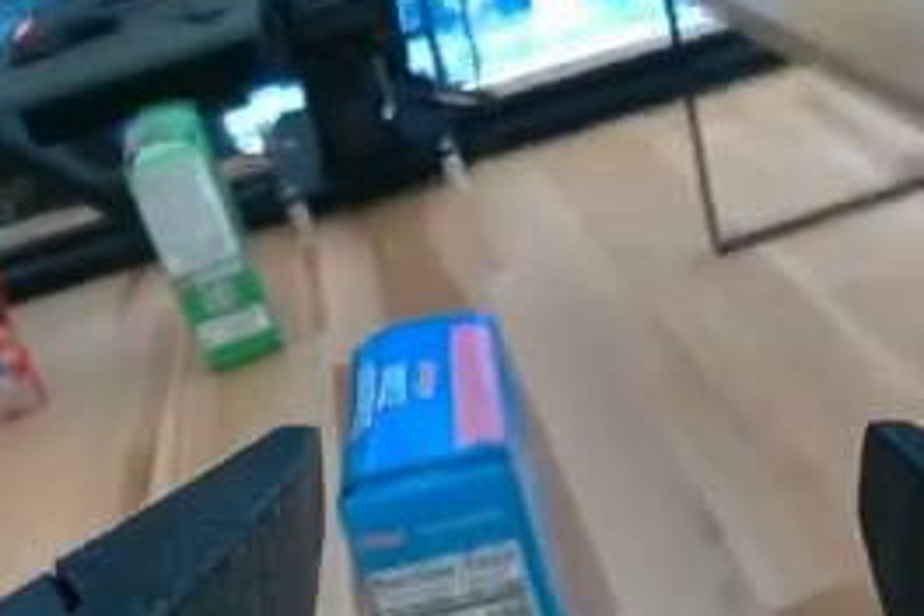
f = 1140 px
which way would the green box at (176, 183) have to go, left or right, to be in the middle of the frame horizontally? right
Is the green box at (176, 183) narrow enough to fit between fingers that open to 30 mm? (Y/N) N
